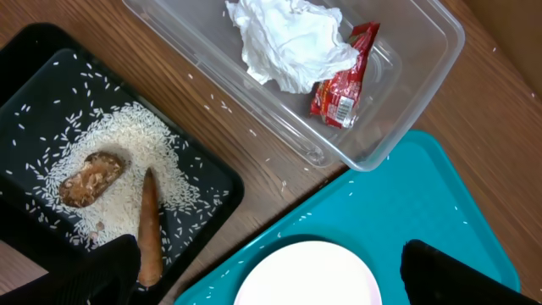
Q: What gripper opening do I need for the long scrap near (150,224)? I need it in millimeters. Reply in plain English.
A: To fit around the long scrap near (150,224), the fingers should spread 22 millimeters.
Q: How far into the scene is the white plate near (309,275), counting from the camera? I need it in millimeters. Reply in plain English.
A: The white plate near (309,275) lies at roughly 339 millimeters from the camera.
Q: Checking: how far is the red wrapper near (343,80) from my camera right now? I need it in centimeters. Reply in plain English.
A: From the viewpoint of this photo, the red wrapper near (343,80) is 33.0 centimeters away.
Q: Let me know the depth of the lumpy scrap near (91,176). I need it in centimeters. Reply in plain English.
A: Looking through the camera, the lumpy scrap near (91,176) is about 27.9 centimeters away.
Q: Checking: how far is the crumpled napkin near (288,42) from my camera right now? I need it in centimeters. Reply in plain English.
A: Relative to the camera, the crumpled napkin near (288,42) sits at a depth of 30.0 centimeters.
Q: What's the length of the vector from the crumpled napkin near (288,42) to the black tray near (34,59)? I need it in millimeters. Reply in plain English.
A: The actual distance between the crumpled napkin near (288,42) and the black tray near (34,59) is close to 270 millimeters.
